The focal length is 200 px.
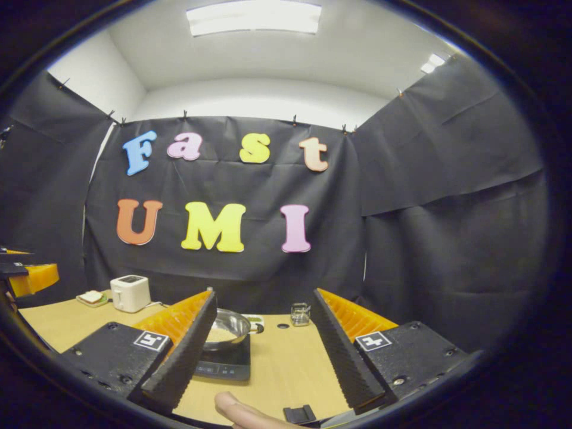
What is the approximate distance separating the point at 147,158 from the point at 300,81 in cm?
218.4

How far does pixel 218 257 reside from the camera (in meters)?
0.99

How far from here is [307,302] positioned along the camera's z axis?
3.265ft

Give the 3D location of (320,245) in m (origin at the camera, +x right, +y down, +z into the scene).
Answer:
(0.203, 0.206, 1.092)

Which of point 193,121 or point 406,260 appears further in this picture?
point 193,121

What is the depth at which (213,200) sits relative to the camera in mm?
1064

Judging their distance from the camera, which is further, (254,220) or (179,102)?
(179,102)

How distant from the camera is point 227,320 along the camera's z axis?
553 mm

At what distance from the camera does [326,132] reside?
1.34 m

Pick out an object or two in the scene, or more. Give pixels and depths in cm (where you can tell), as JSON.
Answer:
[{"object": "steel pot", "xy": [229, 325], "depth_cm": 54.1}, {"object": "induction cooktop", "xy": [228, 364]}]

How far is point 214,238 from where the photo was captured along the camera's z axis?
3.303 feet

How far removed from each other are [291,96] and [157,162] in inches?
66.13

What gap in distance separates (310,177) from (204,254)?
32.93 inches

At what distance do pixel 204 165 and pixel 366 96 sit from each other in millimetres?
2572

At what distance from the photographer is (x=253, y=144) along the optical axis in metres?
1.21

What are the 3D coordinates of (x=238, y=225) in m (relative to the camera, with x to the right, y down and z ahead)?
(-0.270, 0.071, 1.054)

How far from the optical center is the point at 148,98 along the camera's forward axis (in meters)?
1.51

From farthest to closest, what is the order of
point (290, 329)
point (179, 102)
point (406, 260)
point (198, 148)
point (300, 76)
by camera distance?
1. point (300, 76)
2. point (179, 102)
3. point (198, 148)
4. point (406, 260)
5. point (290, 329)
